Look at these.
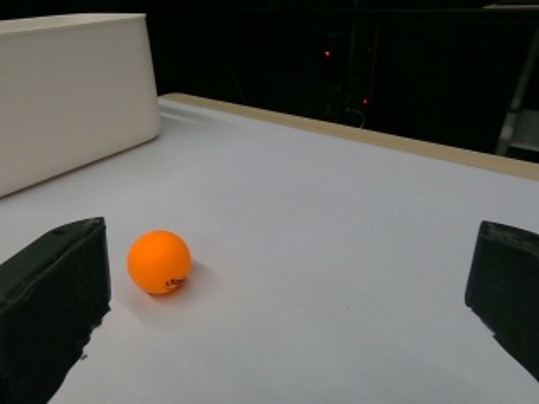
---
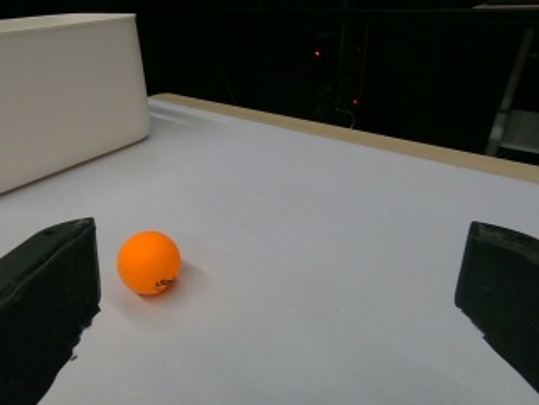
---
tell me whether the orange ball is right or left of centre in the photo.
left
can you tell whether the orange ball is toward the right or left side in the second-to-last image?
left
